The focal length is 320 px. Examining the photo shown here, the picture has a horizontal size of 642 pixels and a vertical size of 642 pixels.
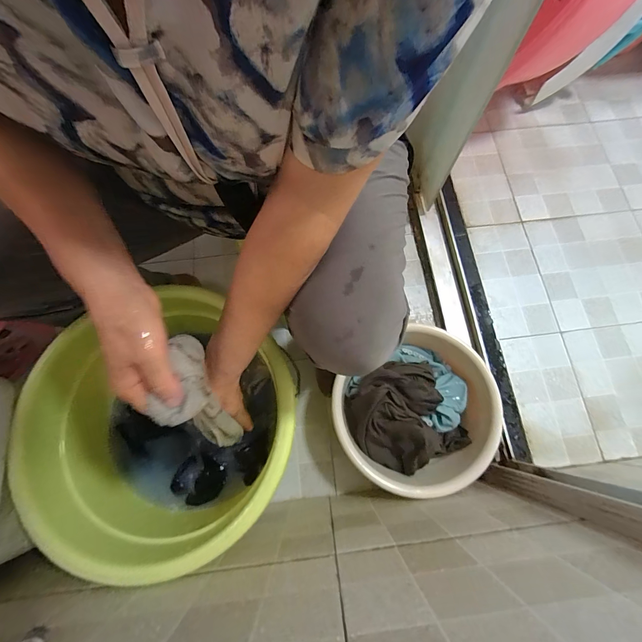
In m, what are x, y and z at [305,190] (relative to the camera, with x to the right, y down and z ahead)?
(-0.013, -0.105, 0.254)

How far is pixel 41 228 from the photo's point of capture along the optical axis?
25.7 centimetres

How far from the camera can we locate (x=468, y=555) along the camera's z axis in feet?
1.147

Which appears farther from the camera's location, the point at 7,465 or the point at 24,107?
the point at 7,465

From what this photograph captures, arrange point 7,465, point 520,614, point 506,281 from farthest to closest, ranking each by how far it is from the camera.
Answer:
point 506,281
point 7,465
point 520,614

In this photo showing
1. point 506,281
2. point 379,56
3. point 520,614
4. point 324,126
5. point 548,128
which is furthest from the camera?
point 548,128

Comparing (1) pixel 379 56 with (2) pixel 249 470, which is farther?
(2) pixel 249 470

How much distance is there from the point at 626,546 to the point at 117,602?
538mm

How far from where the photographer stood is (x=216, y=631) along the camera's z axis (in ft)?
0.901

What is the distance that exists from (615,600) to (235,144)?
17.98 inches

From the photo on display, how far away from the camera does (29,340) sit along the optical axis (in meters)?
0.699

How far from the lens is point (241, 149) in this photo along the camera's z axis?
23.0 centimetres

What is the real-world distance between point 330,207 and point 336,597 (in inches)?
14.21

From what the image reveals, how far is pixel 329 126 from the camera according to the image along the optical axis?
20.1cm

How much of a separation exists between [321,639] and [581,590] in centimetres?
22.3

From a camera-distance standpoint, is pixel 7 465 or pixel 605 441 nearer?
pixel 7 465

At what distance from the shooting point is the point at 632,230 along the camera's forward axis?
2.709 ft

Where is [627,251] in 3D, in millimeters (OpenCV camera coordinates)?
(778, -176, 804)

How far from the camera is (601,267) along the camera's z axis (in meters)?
0.795

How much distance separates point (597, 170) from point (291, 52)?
3.578ft

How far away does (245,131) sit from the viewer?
0.707ft

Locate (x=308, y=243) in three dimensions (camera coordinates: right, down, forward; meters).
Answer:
(-0.011, -0.068, 0.277)

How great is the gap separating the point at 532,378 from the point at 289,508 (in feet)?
1.947
